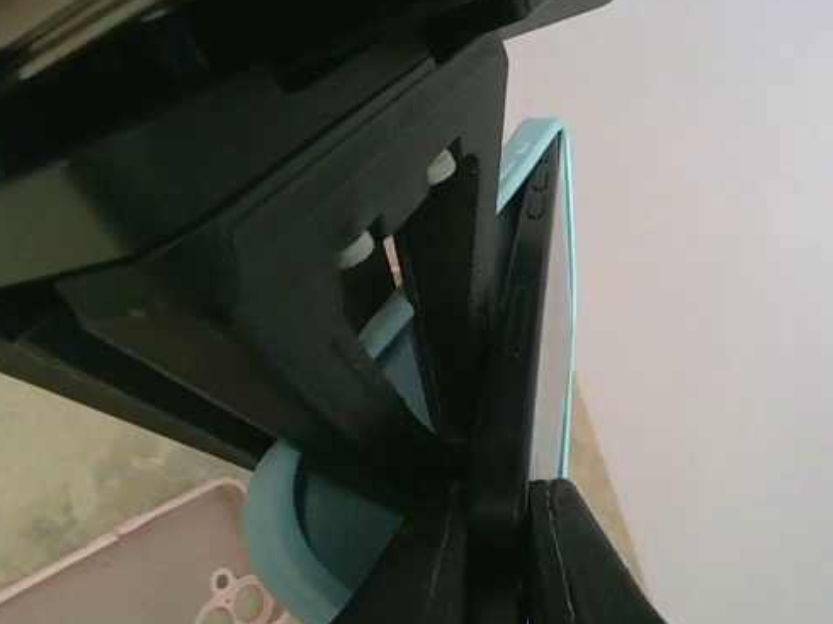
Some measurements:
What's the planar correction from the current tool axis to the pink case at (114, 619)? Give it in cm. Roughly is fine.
15 centimetres to the left; 16 centimetres down
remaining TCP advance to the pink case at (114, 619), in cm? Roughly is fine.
10 centimetres
